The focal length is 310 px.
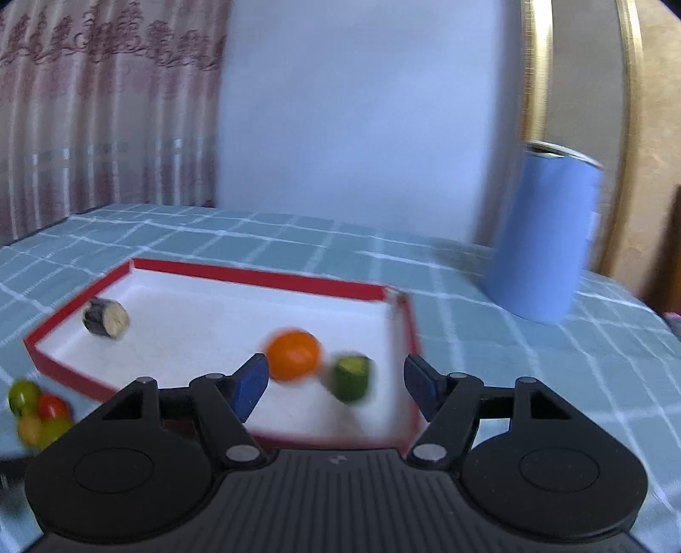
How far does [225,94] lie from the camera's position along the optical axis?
1172 mm

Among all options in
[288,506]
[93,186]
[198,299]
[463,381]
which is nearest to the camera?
[288,506]

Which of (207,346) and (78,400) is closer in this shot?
(78,400)

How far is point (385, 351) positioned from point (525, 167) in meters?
0.297

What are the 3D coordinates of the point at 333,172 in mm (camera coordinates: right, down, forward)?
(-13, -406, 1124)

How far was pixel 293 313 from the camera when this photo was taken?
0.320 meters

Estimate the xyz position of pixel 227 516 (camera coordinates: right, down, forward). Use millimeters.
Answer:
(-17, 37, 38)

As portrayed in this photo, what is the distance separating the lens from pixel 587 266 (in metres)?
0.767

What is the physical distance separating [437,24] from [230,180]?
106.6 cm

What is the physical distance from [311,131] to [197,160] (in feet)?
1.905

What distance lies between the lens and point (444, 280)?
17.46 inches

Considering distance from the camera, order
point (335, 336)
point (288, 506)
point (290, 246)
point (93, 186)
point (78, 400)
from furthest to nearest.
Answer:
point (93, 186) > point (290, 246) > point (335, 336) > point (78, 400) > point (288, 506)

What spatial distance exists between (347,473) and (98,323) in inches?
10.87

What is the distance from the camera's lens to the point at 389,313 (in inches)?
12.74

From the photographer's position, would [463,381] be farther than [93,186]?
No

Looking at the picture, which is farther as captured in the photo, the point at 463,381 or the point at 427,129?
the point at 427,129

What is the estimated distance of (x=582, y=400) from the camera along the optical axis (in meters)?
0.223

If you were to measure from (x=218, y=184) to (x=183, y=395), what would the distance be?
1.454m

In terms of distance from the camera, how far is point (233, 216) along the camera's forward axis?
63.5 cm

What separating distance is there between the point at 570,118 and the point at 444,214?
0.548m

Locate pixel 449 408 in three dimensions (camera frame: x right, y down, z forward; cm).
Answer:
(2.9, 3.2, 7.3)

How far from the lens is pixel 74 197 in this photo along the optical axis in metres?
0.792

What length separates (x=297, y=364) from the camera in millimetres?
219
